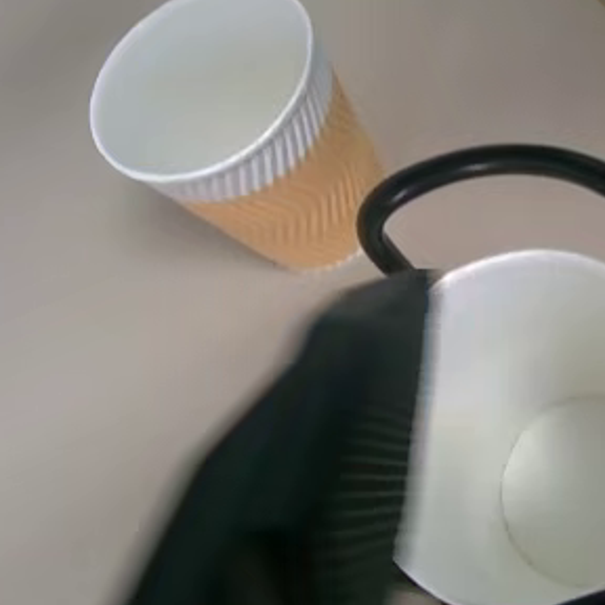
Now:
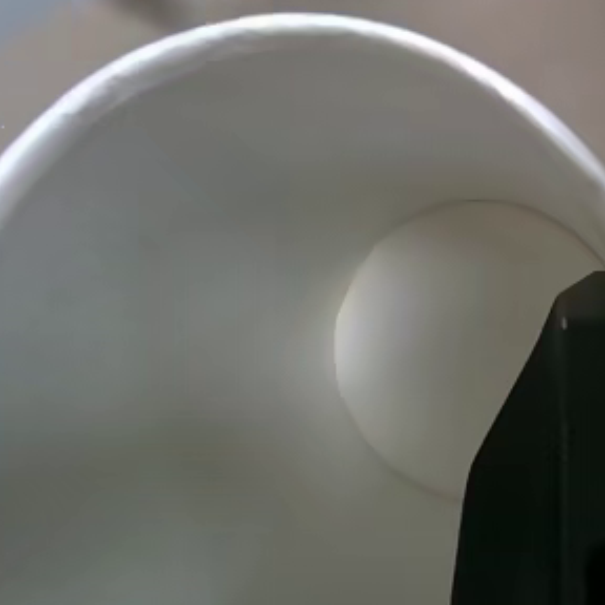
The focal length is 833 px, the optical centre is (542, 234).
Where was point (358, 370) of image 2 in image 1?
out of view
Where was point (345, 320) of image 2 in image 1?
out of view
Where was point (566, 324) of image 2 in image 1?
on the gripper
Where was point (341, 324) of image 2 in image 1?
out of view
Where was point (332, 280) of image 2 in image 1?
out of view
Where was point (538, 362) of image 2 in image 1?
on the gripper
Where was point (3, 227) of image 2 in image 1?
out of view
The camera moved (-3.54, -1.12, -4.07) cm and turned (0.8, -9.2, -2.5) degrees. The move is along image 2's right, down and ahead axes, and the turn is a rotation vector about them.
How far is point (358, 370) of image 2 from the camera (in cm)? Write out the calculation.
Same point in image 1: out of view, so can't triangulate
Estimated depth ≈ 13.5 cm
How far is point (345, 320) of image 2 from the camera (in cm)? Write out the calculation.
Same point in image 1: out of view, so can't triangulate
Estimated depth ≈ 13.5 cm
